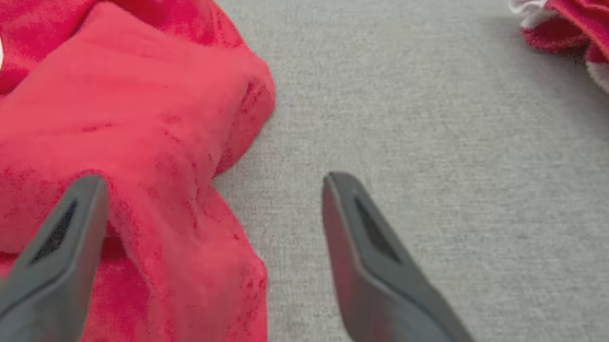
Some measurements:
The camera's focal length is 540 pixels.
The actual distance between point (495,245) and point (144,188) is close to 11.0 cm.
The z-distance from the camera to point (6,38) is 20.1 cm.
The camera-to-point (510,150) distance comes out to 21.3 cm.
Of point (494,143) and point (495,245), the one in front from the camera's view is point (495,245).
